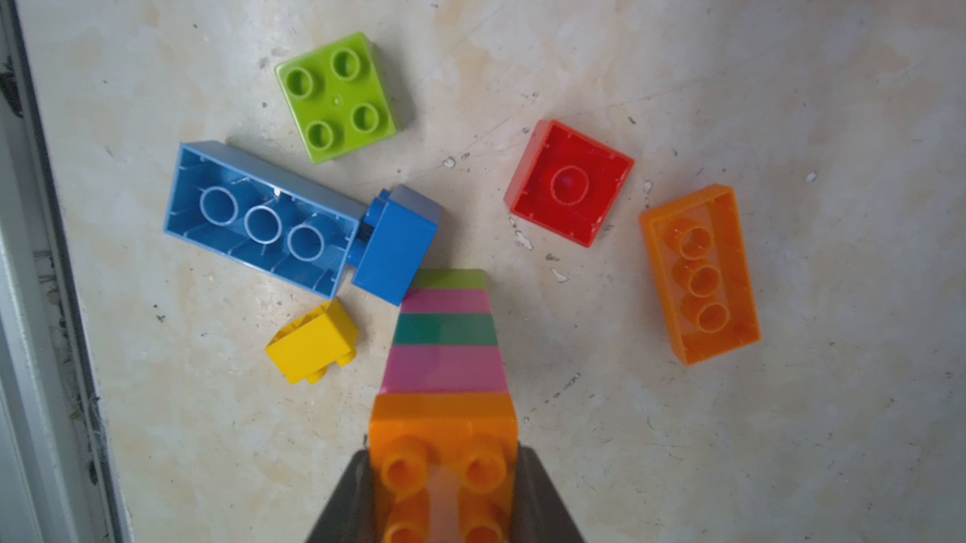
> gap between jaw tips and the lime brick near [332, 89]? No need to be exact. Answer in a sentence.
The lime brick near [332, 89] sits 11 centimetres from the gripper's fingertips.
> Left or right of the gripper: the yellow brick near [317, 342]? Answer in a sentence.
To center on the yellow brick near [317, 342], the arm must translate left.
> How should I move, left or right, to get my gripper in line with the orange brick near [692, 229]? Answer in a sentence.
Compared with the jaws, the orange brick near [692, 229] is off to the right.
> Do the fingers need to come up or go down in the wrist cam's view to aim at the orange brick near [692, 229]? Answer in a sentence.
To aim directly at the orange brick near [692, 229], the end effector must shift, in its own camera frame, up.
> How far in the gripper's pointing direction does the orange brick near [692, 229] lie beyond the fingertips? No need to be exact. Answer in a sentence.
Counting only the direction the gripper points, the orange brick near [692, 229] is ahead of the jaw tips by 8 centimetres.
